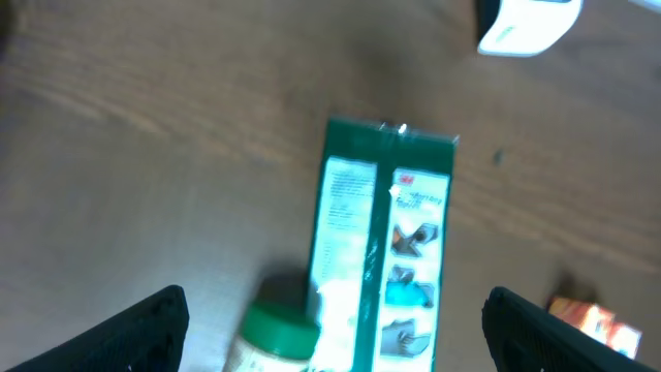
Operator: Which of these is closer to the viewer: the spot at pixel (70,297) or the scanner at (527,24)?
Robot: the spot at pixel (70,297)
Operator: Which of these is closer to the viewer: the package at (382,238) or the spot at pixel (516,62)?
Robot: the package at (382,238)
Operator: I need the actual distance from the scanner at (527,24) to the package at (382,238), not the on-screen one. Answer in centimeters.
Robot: 26.8 cm
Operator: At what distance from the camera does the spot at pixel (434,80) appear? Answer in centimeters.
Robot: 37.4 cm
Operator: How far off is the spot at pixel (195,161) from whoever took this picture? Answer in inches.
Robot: 12.7 in
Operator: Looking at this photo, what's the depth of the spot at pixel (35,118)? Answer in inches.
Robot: 12.0 in
